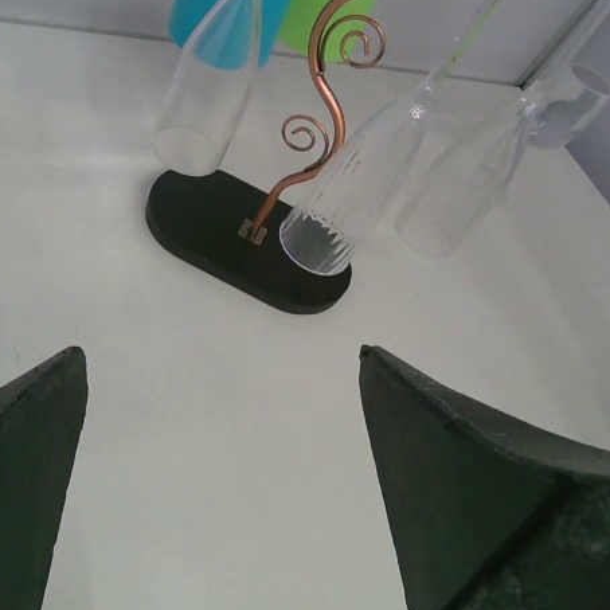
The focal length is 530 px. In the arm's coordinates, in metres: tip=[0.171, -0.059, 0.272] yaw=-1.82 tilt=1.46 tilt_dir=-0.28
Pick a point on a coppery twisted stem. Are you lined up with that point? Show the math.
Coppery twisted stem: pixel (289, 182)
Going straight down, the gripper lands at: (121, 523)
Gap right in the picture ~ 0.106 m
Gap up in the picture ~ 0.263 m
Picture right, in the arm's axes = (cos(yaw), sin(yaw)) = (cos(-1.82), sin(-1.82)) = (-0.247, -0.969)
Picture up, in the arm's axes = (-sin(yaw), cos(yaw)) = (0.969, -0.247)
Move = gap right * picture right + gap up * picture up = 0.106 * (-0.247, -0.969) + 0.263 * (0.969, -0.247) = (0.229, -0.168) m
Target = tip + move = (0.171, -0.059) + (0.229, -0.168) = (0.400, -0.227) m
Distance to move = sqrt(0.229**2 + (-0.168)**2) = 0.284 m
Lined up (within 0.02 m)? 0.284 >= 0.02, so no
